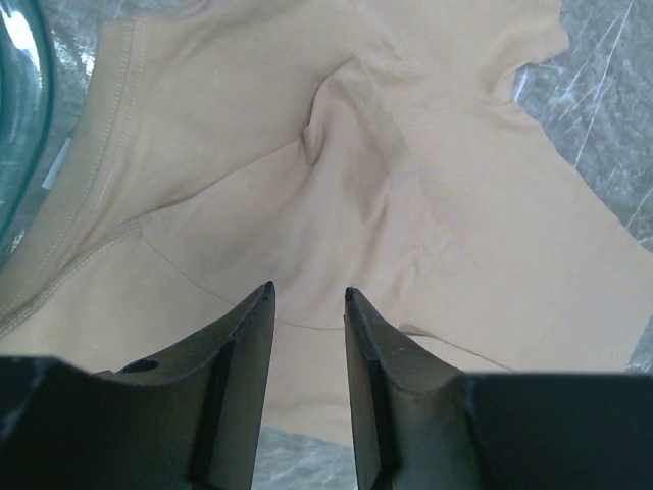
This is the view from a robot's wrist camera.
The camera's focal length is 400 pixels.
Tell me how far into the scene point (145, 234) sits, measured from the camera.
24.0 cm
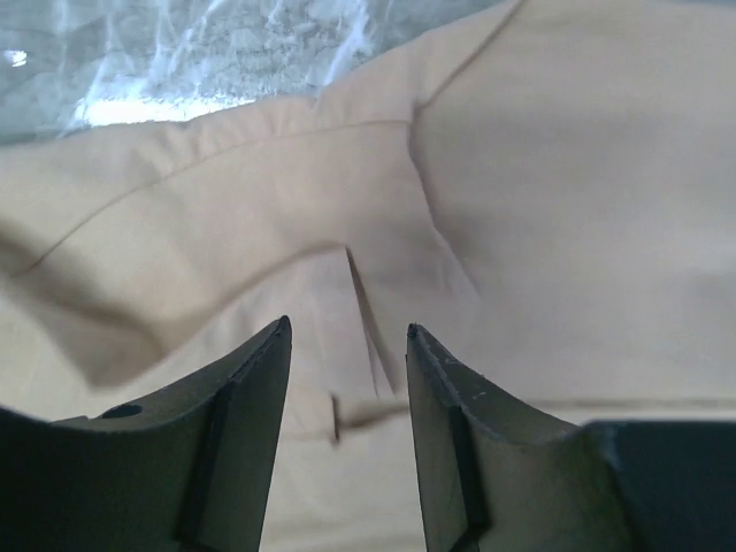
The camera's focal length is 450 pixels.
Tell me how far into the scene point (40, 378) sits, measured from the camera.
23.2 cm
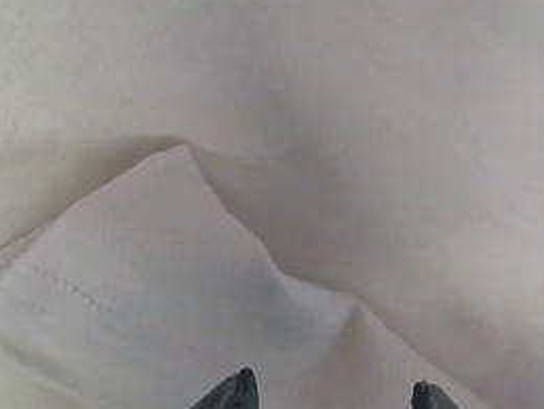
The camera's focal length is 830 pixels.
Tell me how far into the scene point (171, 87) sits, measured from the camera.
18.7 cm
